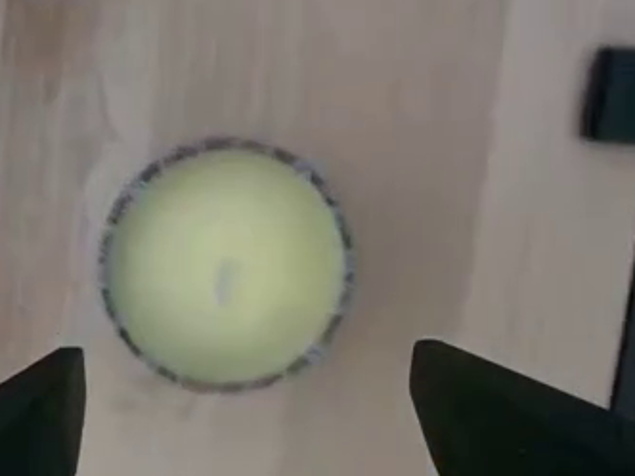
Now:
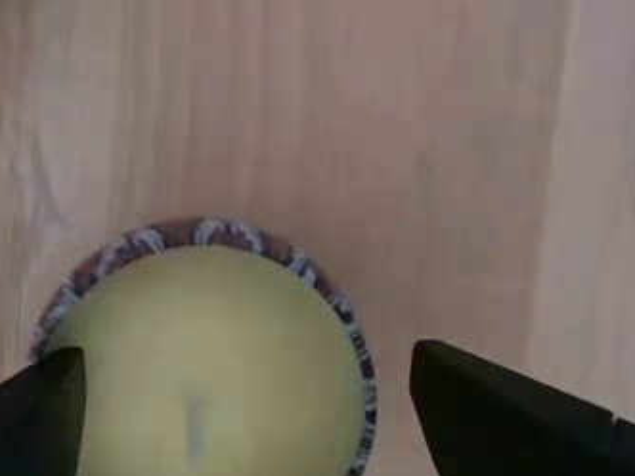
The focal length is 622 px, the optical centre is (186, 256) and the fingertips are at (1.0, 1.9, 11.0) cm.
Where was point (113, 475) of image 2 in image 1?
[163, 316]
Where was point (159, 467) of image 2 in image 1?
[196, 312]
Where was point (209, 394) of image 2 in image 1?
[233, 259]
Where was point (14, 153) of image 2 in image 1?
[83, 89]
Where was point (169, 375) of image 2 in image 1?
[205, 244]
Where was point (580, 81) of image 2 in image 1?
[520, 36]
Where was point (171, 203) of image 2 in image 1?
[199, 127]
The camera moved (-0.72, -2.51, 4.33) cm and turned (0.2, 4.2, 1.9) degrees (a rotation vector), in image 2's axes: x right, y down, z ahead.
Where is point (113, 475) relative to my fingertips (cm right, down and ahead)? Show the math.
In image 1: (163, 316)
Lens distortion: small
Corrected for the turn = (163, 316) rotated by (-0.2, -4.2, -1.9) degrees = (119, 320)
Shift in y = 320 - 475 = -155 px
Pixels from centre = 320 - 256 = 64 px
Depth = (focal length × move down - pixels from centre × move ahead) / shift = (622 × (-2.51) - 64 × 4.33) / (-155) = (-1561.22 - 277.12) / (-155) = -1838.34 / (-155) = 11.9 cm
Right of the camera = (x - centre x) × depth / focal length = (113 - 186) × 11.9 / 622 = -1.4 cm
Down from the camera = (y - centre y) × depth / focal length = (475 - 256) × 11.9 / 622 = 4.2 cm
Offset = (right, down, depth) - fingertips = (-1.4, 4.2, 11.9) - (1.0, 1.9, 11.0) = (-2.4, 2.3, 0.9) cm
Between the fingers? no
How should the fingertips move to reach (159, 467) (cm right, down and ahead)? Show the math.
In image 1: (196, 312)
Lens distortion: small
Corrected for the turn = (196, 312) rotated by (-0.2, -4.2, -1.9) degrees = (152, 315)
Shift in y = 315 - 467 = -152 px
Pixels from centre = 315 - 256 = 59 px
Depth = (focal length × move down - pixels from centre × move ahead) / shift = (622 × (-2.51) - 59 × 4.33) / (-152) = (-1561.22 - 255.47) / (-152) = -1816.69 / (-152) = 12.0 cm
Right of the camera = (x - centre x) × depth / focal length = (159 - 186) × 12.0 / 622 = -0.5 cm
Down from the camera = (y - centre y) × depth / focal length = (467 - 256) × 12.0 / 622 = 4.1 cm
Offset = (right, down, depth) - fingertips = (-0.5, 4.1, 12.0) - (1.0, 1.9, 11.0) = (-1.5, 2.2, 1.0) cm
Between the fingers? no
